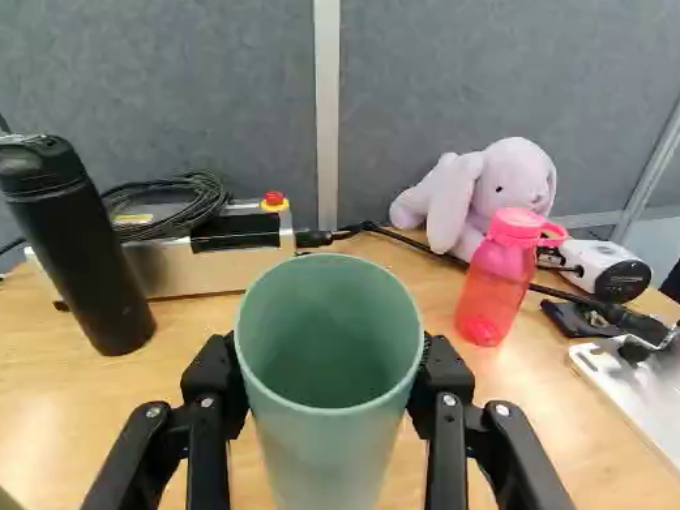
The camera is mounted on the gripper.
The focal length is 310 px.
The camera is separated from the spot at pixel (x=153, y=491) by 103 mm.
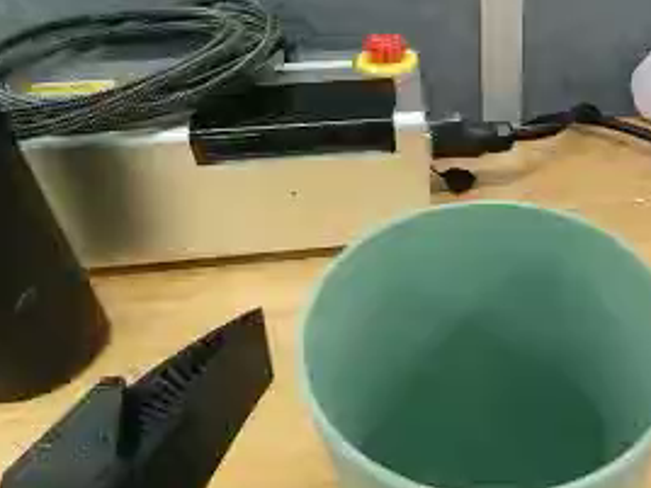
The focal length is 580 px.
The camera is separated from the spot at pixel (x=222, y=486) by 309 mm.
